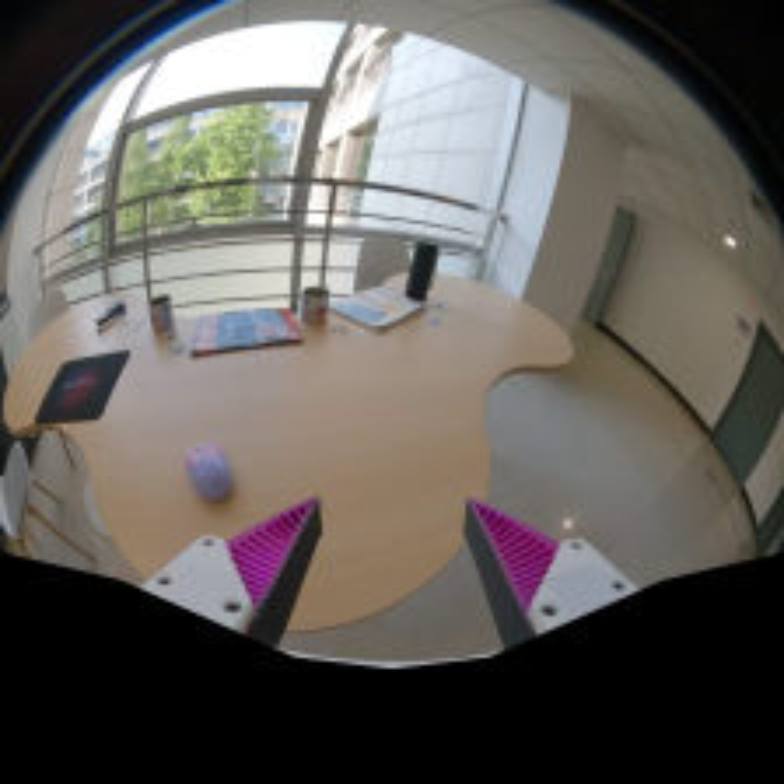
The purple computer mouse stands 3.9cm high.
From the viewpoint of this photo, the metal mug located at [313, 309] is 75.1cm away.
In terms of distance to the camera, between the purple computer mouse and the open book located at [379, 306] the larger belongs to the open book.
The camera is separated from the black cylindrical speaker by 96.9cm.
